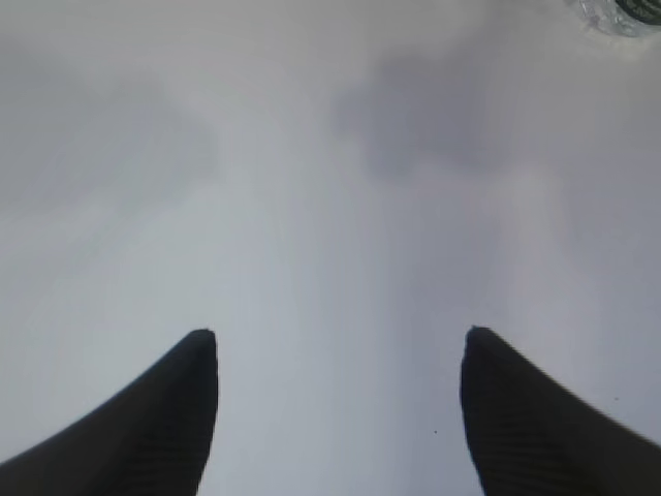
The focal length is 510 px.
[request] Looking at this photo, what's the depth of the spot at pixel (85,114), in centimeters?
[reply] Seen from the camera, the spot at pixel (85,114) lies at a depth of 25.9 centimeters.
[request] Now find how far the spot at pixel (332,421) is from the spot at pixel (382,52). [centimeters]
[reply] A straight line from the spot at pixel (382,52) to the spot at pixel (332,421) would be 20.1 centimeters long.
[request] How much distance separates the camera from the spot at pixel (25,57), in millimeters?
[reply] The range from the camera to the spot at pixel (25,57) is 255 millimeters.
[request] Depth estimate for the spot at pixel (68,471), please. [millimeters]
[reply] The z-distance from the camera to the spot at pixel (68,471) is 66 millimeters.
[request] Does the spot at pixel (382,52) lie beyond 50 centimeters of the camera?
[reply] no
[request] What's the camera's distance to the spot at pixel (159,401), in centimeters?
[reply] Relative to the camera, the spot at pixel (159,401) sits at a depth of 8.6 centimeters.
